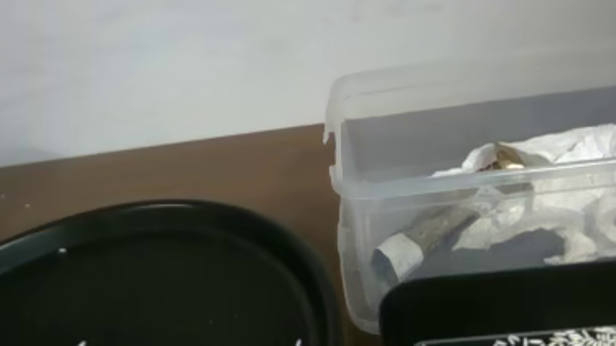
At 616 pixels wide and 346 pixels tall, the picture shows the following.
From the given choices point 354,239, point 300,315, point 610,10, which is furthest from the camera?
point 610,10

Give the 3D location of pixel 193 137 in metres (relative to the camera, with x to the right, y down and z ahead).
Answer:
(-0.139, -0.043, 0.650)

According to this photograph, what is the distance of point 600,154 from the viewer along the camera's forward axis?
1.316 ft

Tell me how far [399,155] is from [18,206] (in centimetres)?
40.5

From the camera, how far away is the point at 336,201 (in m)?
0.471

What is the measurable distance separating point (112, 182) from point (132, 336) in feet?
0.871

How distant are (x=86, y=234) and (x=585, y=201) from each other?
15.59 inches

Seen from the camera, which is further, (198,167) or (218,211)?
(198,167)

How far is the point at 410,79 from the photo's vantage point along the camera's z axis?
42.9 centimetres

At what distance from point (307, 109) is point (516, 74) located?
260 millimetres

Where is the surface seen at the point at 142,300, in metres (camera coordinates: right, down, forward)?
(-0.121, 0.094, 0.388)

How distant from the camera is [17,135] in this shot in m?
0.660

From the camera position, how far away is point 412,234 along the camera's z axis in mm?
291

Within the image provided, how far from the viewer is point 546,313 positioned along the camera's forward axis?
0.302 metres

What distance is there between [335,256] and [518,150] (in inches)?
6.55

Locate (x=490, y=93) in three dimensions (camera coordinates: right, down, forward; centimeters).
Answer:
(14.7, -6.4, 43.3)

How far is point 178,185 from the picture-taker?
0.549 meters

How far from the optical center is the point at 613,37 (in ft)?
1.856

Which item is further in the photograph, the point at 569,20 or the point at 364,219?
the point at 569,20

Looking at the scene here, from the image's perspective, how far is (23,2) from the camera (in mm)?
581

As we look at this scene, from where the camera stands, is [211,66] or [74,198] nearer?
[74,198]

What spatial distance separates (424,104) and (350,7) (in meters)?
0.181

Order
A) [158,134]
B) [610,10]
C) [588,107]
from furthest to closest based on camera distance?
1. [158,134]
2. [610,10]
3. [588,107]
